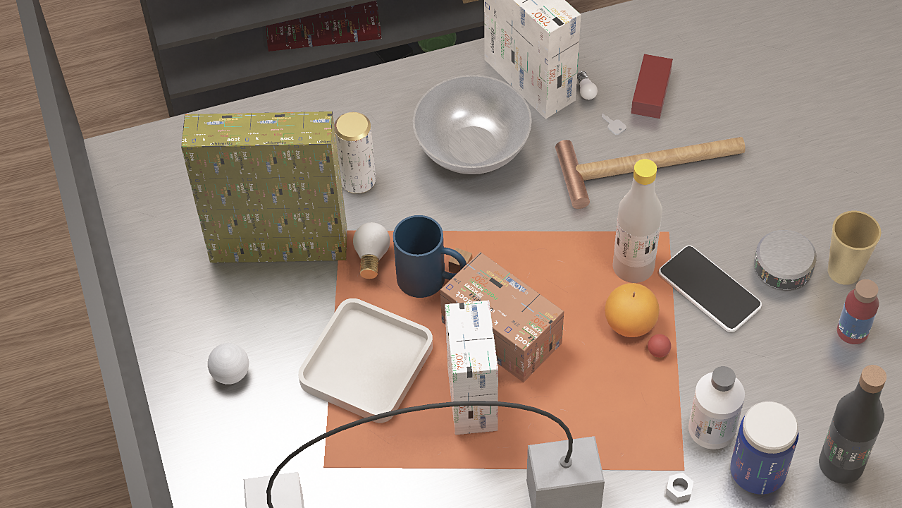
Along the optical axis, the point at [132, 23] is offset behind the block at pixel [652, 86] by 121 cm.
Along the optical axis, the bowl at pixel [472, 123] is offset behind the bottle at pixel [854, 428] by 47 cm.
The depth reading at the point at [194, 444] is 227 cm.
